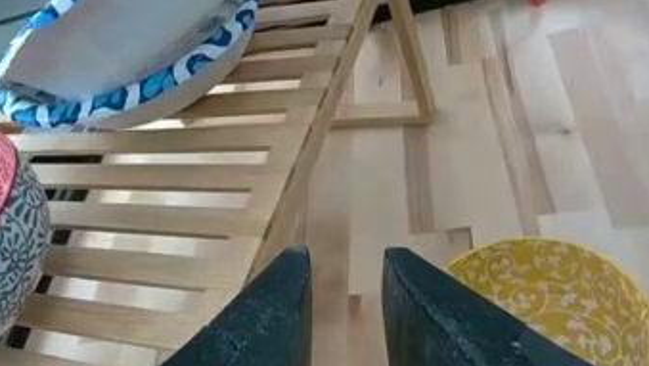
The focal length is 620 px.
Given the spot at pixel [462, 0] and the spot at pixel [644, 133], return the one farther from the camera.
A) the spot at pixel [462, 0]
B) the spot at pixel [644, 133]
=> A) the spot at pixel [462, 0]
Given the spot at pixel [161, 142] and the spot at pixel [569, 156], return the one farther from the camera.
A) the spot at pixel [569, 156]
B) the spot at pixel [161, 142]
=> A) the spot at pixel [569, 156]
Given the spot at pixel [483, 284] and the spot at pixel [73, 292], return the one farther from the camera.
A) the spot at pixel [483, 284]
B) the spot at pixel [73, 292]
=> A) the spot at pixel [483, 284]
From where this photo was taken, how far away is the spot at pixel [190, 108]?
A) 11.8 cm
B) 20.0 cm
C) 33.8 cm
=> C) 33.8 cm
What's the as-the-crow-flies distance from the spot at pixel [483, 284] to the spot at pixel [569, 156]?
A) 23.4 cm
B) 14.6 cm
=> B) 14.6 cm
